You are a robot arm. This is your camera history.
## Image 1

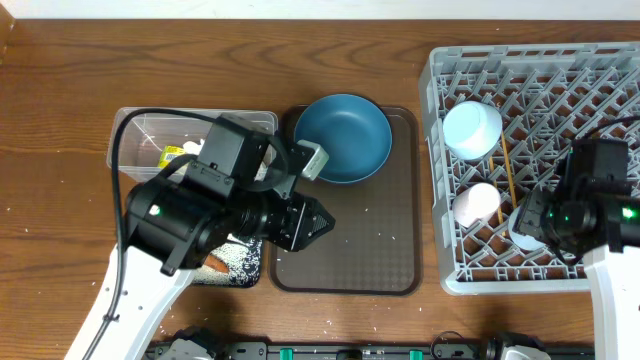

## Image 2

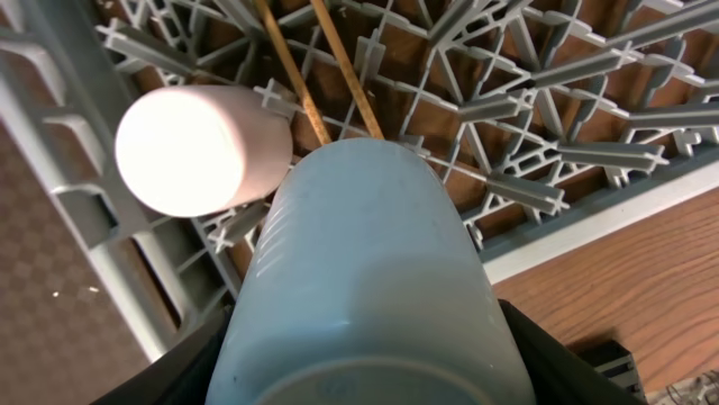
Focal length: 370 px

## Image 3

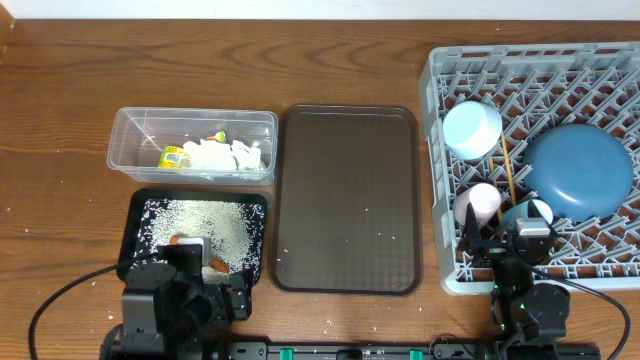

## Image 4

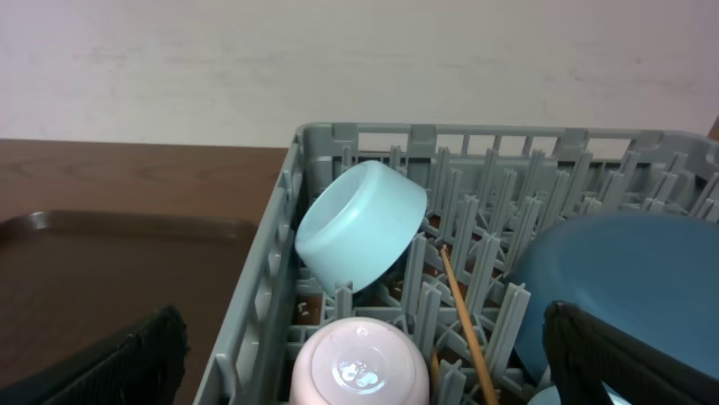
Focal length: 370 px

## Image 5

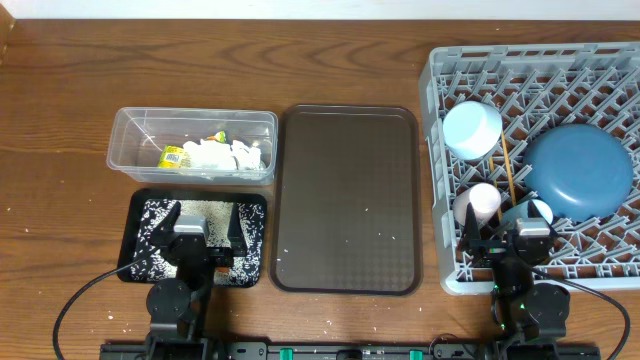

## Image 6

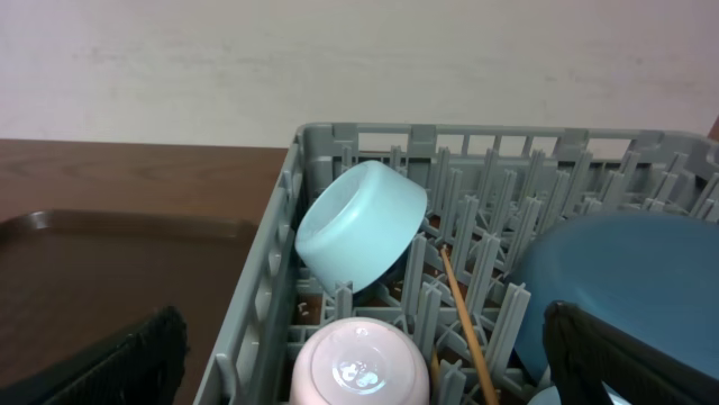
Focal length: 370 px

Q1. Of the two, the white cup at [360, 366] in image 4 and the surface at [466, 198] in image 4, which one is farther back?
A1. the surface at [466, 198] in image 4

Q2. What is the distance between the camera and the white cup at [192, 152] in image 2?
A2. approximately 16 centimetres

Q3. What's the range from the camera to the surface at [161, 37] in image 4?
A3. approximately 54 centimetres

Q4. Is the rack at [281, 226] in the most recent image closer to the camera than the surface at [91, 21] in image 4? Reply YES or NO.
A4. YES

